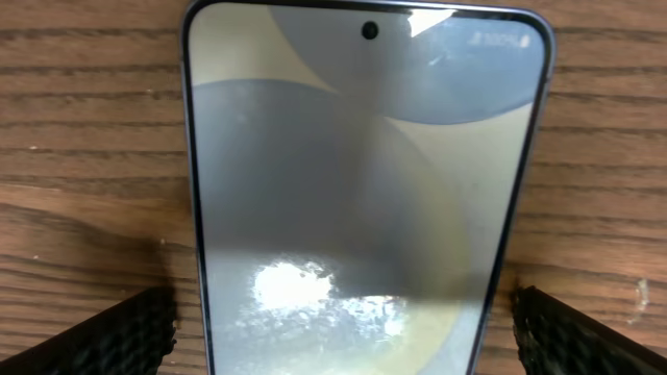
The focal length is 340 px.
Prompt: Up-down offset from the TCP line to the phone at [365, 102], per the wrist camera (meters)? Count down as positive.
Response: -0.056

Prompt: how far left-right is the phone relative to the hand
[meters] Count right as positive.
Response: 0.008

